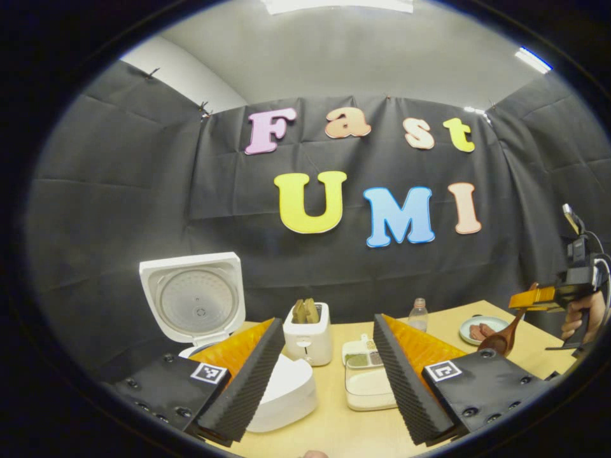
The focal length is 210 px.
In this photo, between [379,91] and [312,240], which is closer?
[312,240]

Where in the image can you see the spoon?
(499, 341)

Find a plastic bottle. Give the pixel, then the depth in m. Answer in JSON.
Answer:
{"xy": [418, 313], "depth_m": 0.494}

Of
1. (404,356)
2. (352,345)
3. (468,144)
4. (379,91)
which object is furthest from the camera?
(379,91)

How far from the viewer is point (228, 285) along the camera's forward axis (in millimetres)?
483

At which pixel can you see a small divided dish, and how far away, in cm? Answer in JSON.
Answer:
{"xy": [362, 357], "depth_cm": 52.3}

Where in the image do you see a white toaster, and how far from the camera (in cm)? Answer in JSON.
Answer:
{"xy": [309, 334], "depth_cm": 51.1}

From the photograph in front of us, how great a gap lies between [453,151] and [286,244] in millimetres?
1099

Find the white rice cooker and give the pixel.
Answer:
(286, 394)

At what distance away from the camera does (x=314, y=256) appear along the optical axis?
93.8 centimetres

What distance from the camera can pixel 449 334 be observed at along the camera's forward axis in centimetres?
51.7

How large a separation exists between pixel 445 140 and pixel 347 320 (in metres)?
1.26

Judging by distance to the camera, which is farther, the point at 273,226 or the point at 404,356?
the point at 273,226

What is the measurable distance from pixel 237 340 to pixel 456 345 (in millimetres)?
743

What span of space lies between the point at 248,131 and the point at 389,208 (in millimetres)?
915

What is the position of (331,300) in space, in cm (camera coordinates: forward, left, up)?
(92.6, -12.3, -39.6)

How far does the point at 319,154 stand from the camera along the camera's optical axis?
3.164 ft

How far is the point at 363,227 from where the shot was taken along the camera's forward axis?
918mm

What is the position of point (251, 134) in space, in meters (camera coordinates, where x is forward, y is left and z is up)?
(1.019, 0.320, 0.608)

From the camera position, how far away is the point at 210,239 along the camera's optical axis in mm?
987

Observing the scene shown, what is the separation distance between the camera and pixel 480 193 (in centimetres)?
79.9

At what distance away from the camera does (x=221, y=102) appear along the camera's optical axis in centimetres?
176.7
